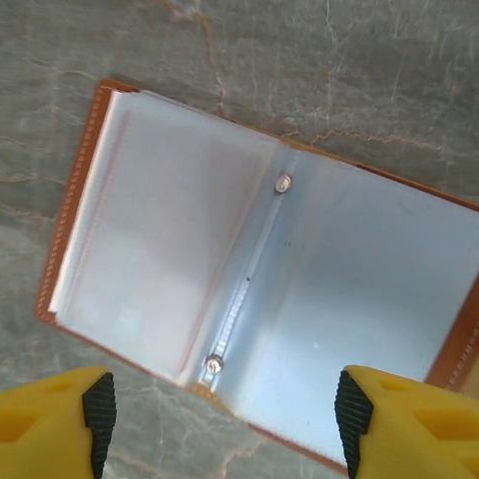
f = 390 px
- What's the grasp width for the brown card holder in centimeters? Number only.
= 9.9
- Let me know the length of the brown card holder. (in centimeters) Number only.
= 15.9
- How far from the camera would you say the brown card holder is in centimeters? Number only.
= 13.5
